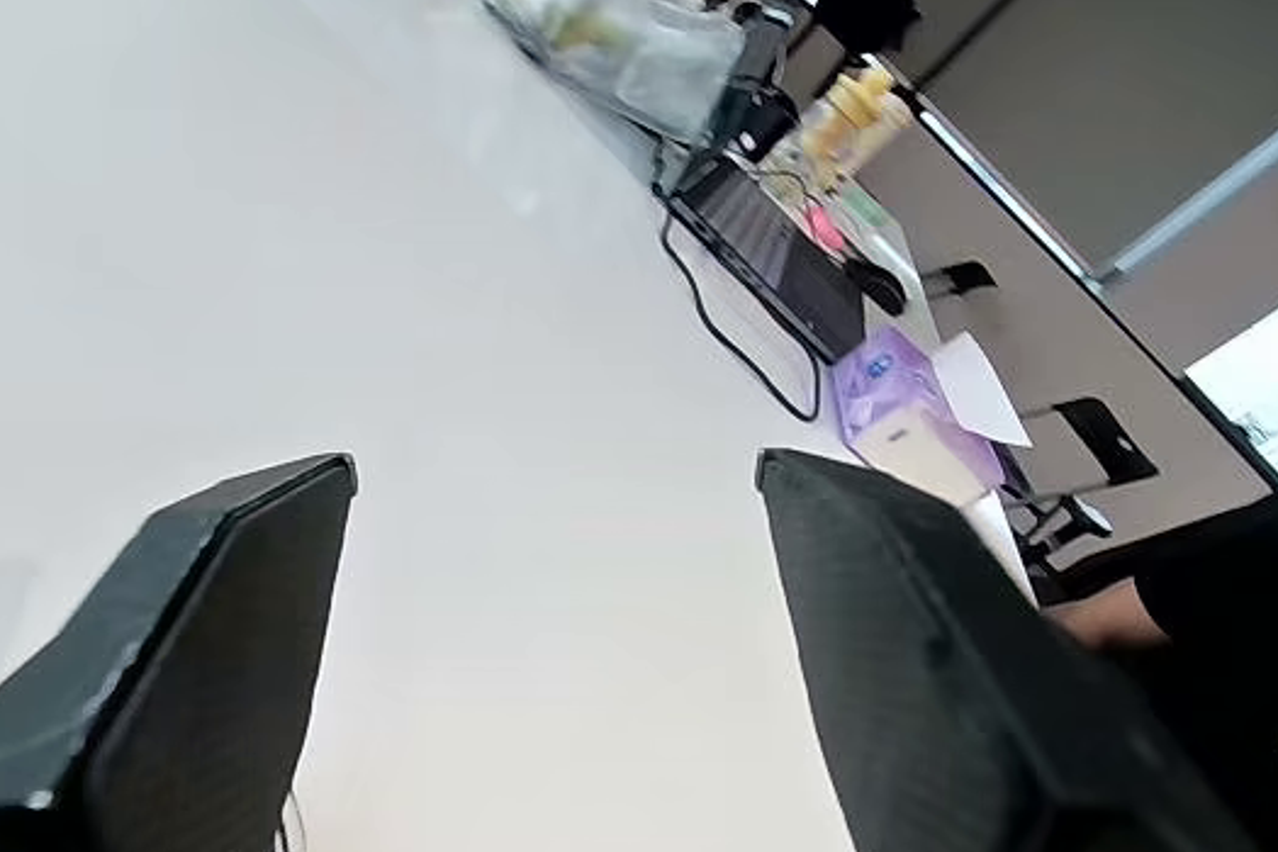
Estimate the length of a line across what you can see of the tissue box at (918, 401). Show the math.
Actual size ≈ 14.5 cm
Edges: (866, 341), (993, 488)
Apparent size = √((993 - 866)² + (488 - 341)²) = 194 px
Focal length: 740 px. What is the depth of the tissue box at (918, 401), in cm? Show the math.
Distance = focal length · actual size / apparent size = 740 · 14.5 / 194 = 55.3 cm
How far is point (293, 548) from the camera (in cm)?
8.3
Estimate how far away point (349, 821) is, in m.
0.17
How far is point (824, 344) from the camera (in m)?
0.65
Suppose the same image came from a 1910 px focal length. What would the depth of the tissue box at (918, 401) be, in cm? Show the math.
Distance = focal length · actual size / apparent size = 1910 · 14.5 / 194 = 142.8 cm
